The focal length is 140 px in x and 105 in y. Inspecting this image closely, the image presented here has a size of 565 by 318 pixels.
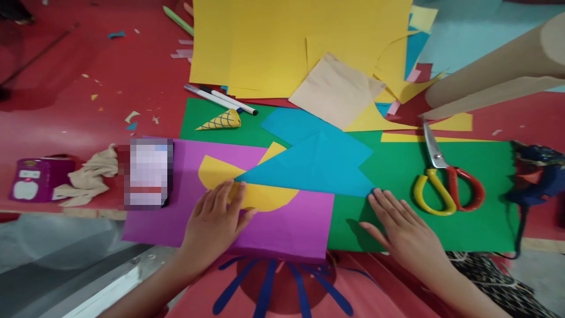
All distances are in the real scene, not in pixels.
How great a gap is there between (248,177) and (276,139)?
0.350 feet

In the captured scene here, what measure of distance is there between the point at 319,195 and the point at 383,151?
159 millimetres

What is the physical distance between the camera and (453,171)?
24.8 centimetres

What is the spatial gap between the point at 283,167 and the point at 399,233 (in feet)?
0.712

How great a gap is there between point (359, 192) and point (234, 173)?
238mm

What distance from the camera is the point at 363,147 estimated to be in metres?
0.255

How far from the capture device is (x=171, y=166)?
0.860ft

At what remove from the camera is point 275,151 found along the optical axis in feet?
0.850

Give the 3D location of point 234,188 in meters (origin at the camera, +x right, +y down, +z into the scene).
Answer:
(-0.092, 0.069, 0.249)

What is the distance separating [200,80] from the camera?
257 mm

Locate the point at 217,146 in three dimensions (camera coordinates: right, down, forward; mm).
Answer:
(-130, -36, 265)

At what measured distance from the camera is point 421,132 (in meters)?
0.260

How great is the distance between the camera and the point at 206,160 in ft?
0.865

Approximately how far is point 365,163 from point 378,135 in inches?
2.83

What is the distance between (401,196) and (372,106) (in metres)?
0.223

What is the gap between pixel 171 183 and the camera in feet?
0.864

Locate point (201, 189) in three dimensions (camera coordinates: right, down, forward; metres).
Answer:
(-0.159, 0.075, 0.263)

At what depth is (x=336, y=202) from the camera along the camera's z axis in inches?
10.02
